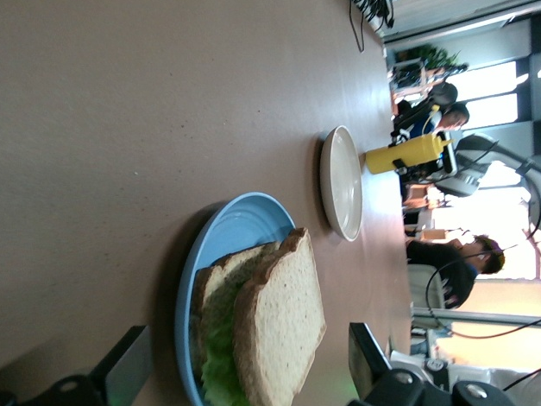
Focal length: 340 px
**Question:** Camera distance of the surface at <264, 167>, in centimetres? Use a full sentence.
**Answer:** The surface at <264, 167> lies at roughly 36.5 centimetres from the camera.

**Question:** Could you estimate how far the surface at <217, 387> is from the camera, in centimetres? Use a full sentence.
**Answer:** The surface at <217, 387> sits 21.4 centimetres from the camera.

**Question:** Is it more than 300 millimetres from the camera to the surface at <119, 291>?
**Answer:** Nope

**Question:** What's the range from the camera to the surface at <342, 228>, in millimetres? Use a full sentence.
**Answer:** The estimated depth of the surface at <342, 228> from the camera is 577 millimetres.

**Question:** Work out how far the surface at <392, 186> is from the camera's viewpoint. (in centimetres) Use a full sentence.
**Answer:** From where the picture was taken, the surface at <392, 186> is about 121.6 centimetres away.

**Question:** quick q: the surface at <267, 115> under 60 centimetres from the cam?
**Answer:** Yep

